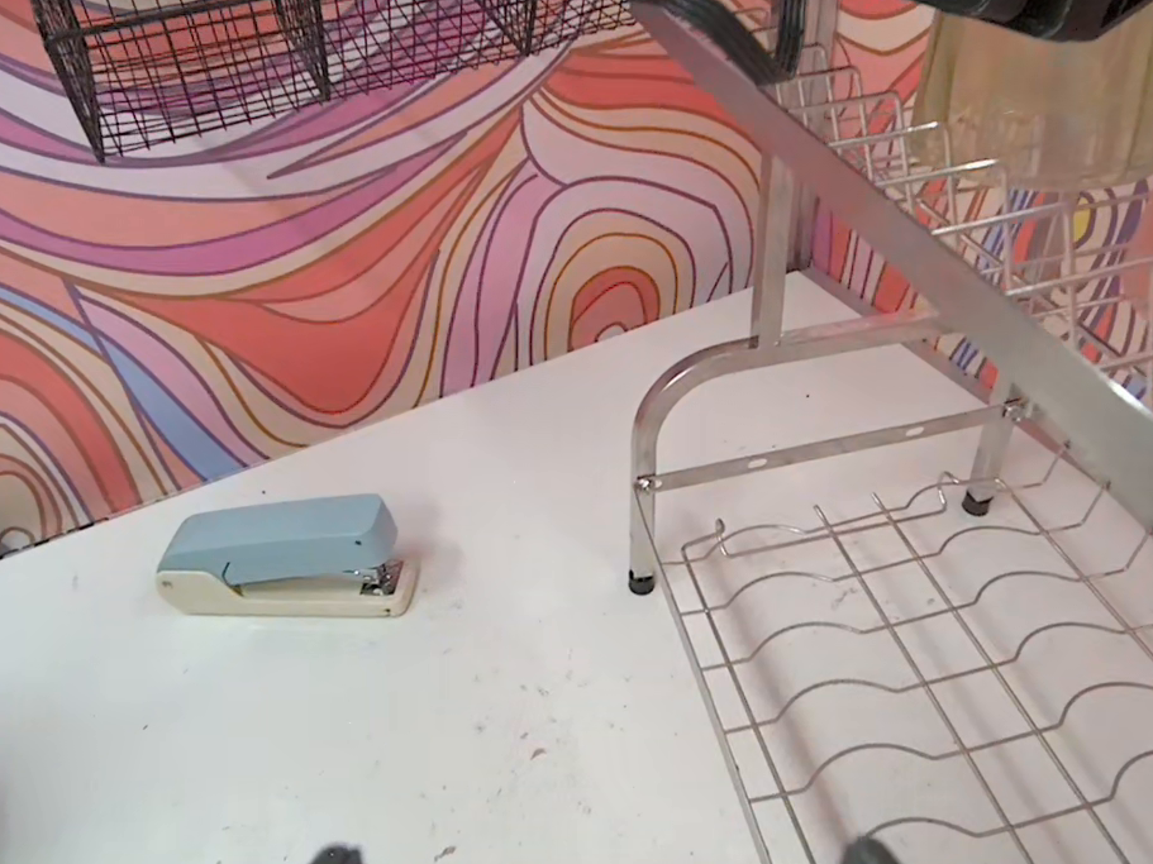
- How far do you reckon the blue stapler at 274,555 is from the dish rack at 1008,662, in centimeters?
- 42.2 centimeters
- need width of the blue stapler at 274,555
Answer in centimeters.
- 6.9 centimeters
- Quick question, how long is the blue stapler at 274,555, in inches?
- 5.6 inches
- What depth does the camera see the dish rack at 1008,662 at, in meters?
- 0.469 meters
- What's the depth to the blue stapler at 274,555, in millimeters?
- 501 millimeters
